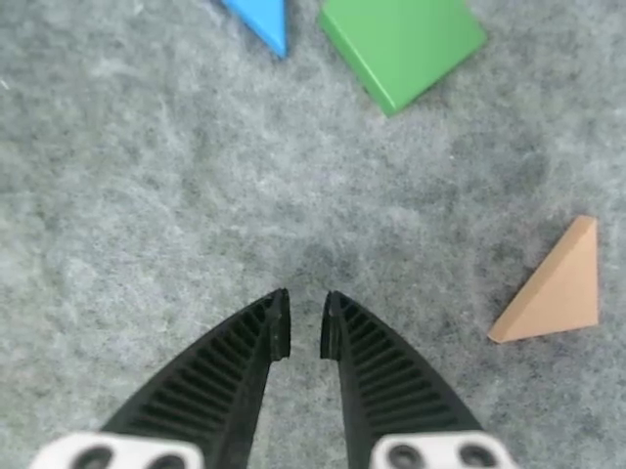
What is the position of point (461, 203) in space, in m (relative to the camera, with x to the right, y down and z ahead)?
(0.044, -0.010, 0.139)

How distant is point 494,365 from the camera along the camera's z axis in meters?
0.145

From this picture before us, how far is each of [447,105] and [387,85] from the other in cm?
2.3

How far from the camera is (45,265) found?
12.7 cm

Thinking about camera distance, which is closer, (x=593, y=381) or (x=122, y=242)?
(x=122, y=242)

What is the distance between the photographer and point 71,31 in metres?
0.123

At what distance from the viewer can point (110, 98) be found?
125 mm

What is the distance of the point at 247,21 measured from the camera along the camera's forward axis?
12.1 cm

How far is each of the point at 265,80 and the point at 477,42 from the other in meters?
0.062

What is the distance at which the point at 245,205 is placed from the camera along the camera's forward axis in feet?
0.434

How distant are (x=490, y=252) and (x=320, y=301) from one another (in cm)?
5.7

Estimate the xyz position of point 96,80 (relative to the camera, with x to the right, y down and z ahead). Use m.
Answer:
(-0.064, -0.043, 0.124)

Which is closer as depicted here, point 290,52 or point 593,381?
point 290,52

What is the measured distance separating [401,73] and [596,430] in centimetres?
13.7

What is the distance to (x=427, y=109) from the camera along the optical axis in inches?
5.33

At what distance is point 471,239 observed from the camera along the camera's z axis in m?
0.141

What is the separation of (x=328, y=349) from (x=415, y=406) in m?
0.039

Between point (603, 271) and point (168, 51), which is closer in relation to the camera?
point (168, 51)

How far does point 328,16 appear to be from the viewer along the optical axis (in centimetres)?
12.1

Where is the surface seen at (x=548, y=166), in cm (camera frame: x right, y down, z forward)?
(7.2, -2.2, 14.0)

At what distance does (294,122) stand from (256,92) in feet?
0.046
